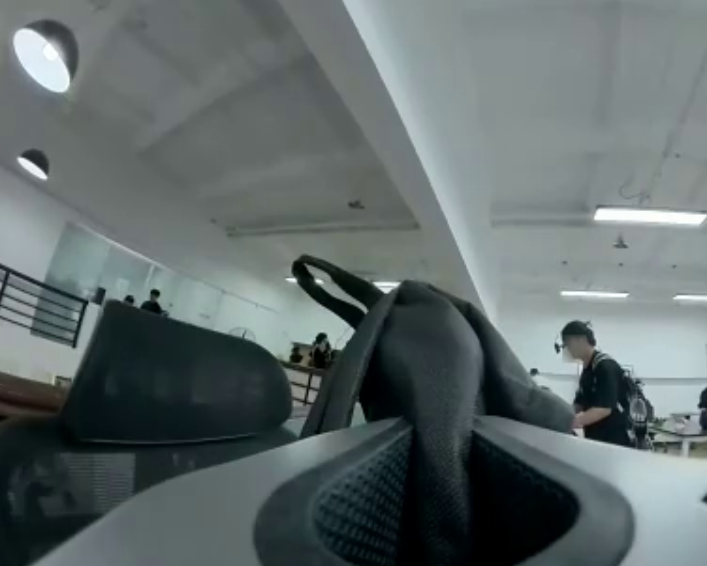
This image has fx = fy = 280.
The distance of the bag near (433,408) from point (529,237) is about 4.60 metres.
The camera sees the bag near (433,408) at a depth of 0.10 metres.
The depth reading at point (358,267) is 6.24 metres.
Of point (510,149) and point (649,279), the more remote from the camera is point (649,279).
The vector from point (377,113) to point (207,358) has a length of 1.11 metres.
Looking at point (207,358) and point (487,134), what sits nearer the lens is point (207,358).
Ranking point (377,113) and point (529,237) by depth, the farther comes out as point (529,237).
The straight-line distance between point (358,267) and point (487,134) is 4.12 metres.
